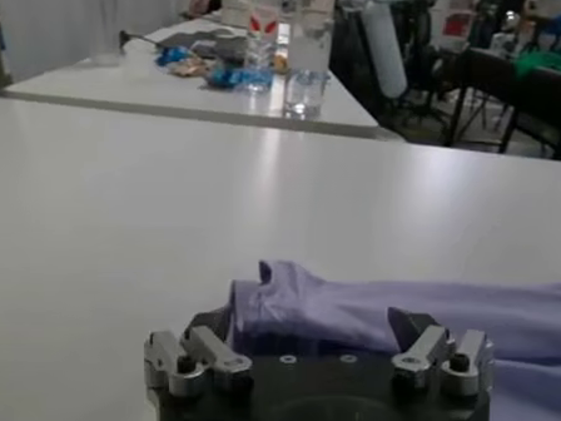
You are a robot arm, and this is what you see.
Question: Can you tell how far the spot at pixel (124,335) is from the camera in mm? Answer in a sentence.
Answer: The camera is separated from the spot at pixel (124,335) by 235 mm.

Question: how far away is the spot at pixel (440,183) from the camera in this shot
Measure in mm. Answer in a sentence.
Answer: Along the camera's viewing axis, the spot at pixel (440,183) is 489 mm out.

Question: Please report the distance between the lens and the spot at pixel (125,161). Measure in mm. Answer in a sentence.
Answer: From where the picture was taken, the spot at pixel (125,161) is about 447 mm away.

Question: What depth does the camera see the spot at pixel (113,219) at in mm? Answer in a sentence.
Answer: The spot at pixel (113,219) is at a depth of 341 mm.

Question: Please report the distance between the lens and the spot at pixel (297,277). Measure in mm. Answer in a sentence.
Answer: Measured from the camera, the spot at pixel (297,277) is 271 mm away.

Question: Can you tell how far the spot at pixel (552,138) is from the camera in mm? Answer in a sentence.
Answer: Looking through the camera, the spot at pixel (552,138) is about 2479 mm away.

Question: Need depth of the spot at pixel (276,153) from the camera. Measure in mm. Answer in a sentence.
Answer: In this image, the depth of the spot at pixel (276,153) is roughly 515 mm.

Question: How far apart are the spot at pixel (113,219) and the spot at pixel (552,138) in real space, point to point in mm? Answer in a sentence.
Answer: As the crow flies, the spot at pixel (113,219) to the spot at pixel (552,138) is 2825 mm.

